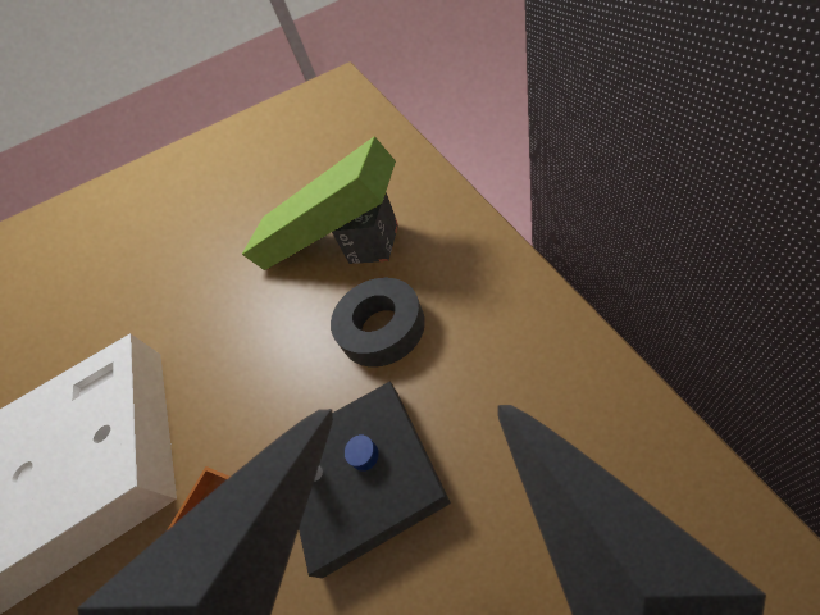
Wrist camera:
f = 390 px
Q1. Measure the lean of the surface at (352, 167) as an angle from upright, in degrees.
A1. Approximately 66 deg.

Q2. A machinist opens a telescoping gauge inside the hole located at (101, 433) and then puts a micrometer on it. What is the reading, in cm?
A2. Approximately 1.2 centimeters.

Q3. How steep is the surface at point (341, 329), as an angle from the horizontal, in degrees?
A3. Approximately 0 deg.

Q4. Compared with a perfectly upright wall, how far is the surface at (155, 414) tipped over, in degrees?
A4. Approximately 0 deg.

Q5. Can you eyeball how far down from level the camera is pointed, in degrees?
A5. Approximately 49 deg.

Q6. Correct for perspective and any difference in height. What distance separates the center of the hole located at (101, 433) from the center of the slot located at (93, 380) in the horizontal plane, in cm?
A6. Approximately 5.5 centimeters.

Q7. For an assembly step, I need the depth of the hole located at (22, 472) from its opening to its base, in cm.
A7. Approximately 0.3 centimeters.

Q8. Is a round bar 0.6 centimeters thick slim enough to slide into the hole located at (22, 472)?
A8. Yes.

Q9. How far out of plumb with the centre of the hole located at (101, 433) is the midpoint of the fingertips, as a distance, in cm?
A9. Approximately 22.0 centimeters.

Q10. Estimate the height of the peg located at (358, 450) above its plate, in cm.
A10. Approximately 1.0 centimeters.

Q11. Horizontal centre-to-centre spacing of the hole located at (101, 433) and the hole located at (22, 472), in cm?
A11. Approximately 5.5 centimeters.

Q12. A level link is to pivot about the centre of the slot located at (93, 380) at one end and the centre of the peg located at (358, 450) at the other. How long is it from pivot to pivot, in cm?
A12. Approximately 22.2 centimeters.

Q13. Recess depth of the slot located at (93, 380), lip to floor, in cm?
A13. Approximately 0.6 centimeters.

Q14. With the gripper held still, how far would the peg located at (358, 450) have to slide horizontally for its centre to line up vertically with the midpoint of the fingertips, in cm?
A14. Approximately 4.1 centimeters.

